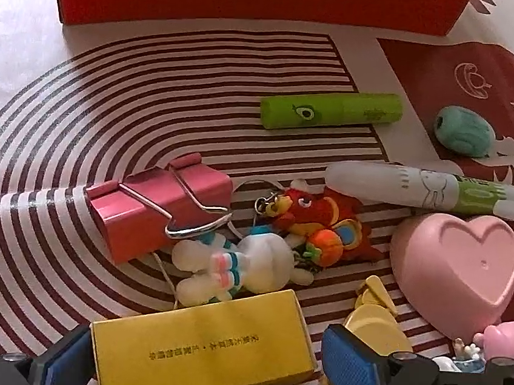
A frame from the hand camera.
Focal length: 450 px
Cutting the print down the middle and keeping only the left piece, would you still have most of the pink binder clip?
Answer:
yes
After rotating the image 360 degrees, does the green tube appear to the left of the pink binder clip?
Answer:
no
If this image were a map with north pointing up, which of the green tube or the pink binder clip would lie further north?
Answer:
the green tube
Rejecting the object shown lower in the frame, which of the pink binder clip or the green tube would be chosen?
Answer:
the green tube
